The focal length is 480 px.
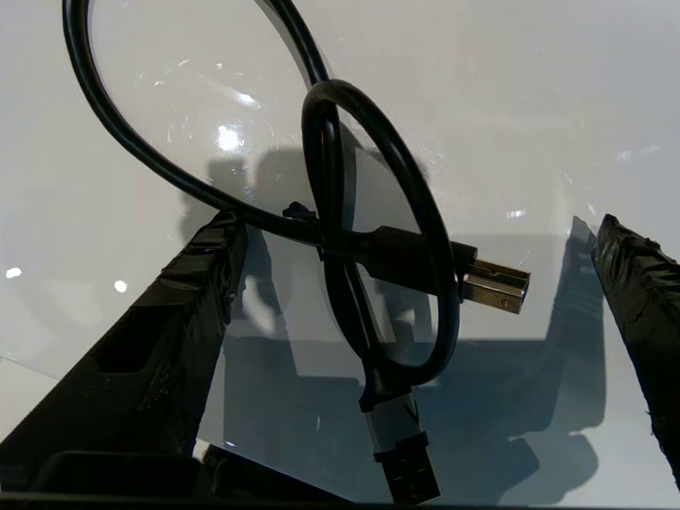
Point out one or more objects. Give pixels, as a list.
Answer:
- looped black cable (346,232)

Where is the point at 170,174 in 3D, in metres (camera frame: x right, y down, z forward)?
(-0.043, -0.021, 0.127)

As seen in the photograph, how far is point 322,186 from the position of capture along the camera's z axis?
12.2 cm

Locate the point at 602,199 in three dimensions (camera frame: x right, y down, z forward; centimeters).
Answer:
(7.2, -1.5, 12.6)

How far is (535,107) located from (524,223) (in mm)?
31

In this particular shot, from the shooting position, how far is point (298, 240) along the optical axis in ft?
0.408

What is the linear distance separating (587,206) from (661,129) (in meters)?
0.029

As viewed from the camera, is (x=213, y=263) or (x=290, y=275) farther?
(x=290, y=275)

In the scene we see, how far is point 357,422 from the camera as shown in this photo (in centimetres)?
13.3

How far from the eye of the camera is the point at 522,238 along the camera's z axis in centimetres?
12.7

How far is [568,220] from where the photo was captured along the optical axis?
4.98 inches

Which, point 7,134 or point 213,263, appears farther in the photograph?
point 7,134

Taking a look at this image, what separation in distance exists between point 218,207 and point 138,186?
23 millimetres

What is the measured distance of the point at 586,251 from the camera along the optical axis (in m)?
0.127

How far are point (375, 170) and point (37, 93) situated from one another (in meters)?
0.091

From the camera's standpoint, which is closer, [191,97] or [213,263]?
[213,263]

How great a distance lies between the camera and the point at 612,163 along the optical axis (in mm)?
125

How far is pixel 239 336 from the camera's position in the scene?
13.3cm
